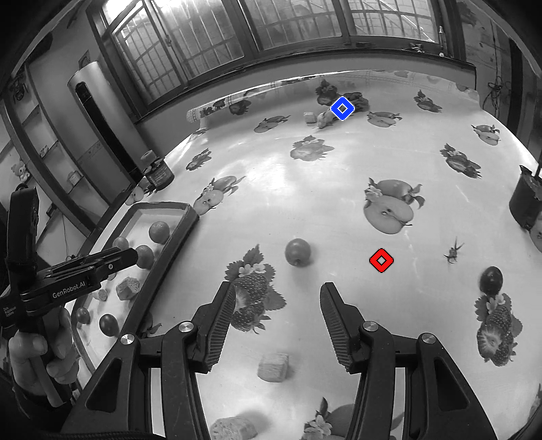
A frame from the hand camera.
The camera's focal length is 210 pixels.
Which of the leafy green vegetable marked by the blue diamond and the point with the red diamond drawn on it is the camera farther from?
the leafy green vegetable marked by the blue diamond

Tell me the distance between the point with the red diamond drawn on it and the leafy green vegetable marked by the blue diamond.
14 inches

